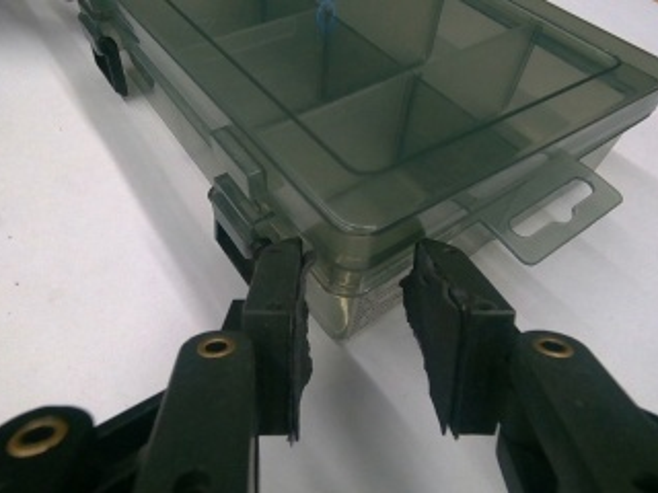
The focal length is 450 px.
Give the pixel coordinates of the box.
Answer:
(381,114)

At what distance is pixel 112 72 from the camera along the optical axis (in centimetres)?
18.1

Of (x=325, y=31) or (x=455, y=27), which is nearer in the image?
(x=325, y=31)

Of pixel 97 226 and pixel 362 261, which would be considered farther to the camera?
pixel 97 226

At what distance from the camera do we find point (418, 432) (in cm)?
11.7

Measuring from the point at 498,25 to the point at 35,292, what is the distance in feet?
0.626

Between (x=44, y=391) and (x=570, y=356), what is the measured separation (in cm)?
12.4

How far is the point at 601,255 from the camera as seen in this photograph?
15.7 cm

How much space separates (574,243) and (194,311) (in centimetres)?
13.2

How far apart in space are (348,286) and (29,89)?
188 mm

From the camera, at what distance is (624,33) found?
252 millimetres

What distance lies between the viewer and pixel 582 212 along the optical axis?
121 mm

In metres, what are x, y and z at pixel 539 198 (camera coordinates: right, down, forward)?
(0.050, -0.011, 0.107)

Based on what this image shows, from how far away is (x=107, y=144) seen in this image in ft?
0.574

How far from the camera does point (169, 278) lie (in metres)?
0.140

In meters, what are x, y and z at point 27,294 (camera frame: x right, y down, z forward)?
(-0.091, 0.015, 0.133)

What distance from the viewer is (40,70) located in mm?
202

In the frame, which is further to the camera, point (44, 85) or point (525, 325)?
point (44, 85)
